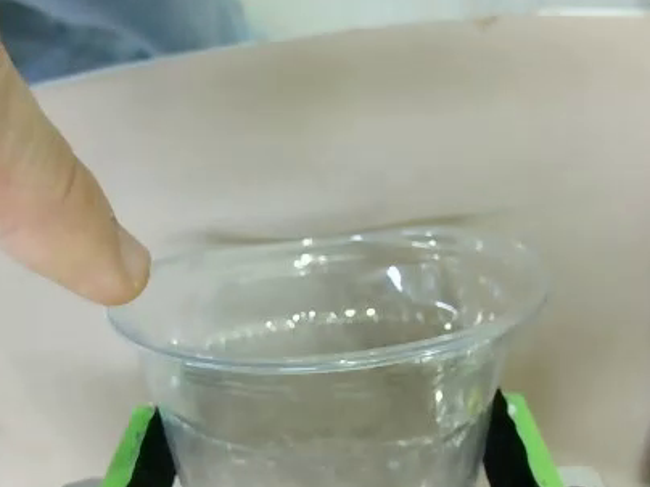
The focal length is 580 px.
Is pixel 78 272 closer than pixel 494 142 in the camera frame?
Yes

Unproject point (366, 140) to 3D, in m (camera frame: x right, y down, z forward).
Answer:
(0.012, -0.028, 0.162)

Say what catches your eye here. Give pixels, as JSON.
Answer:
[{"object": "clear plastic cup", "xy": [332, 394]}]

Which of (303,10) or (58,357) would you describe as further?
(303,10)

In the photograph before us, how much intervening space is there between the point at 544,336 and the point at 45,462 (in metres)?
0.166

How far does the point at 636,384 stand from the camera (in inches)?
6.56

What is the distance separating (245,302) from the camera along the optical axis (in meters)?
0.153

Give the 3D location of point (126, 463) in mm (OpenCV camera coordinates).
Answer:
(-40, 45, 111)

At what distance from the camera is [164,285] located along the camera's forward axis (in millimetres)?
159

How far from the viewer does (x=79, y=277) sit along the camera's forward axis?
10.0cm

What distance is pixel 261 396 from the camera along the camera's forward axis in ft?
0.395

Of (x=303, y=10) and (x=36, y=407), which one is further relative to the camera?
(x=303, y=10)

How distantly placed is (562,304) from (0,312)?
0.174 m

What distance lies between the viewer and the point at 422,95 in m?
0.161

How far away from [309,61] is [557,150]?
0.246 feet

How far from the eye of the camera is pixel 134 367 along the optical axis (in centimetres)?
17.0

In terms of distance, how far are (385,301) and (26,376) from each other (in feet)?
0.385

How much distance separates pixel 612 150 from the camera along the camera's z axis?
16.0cm
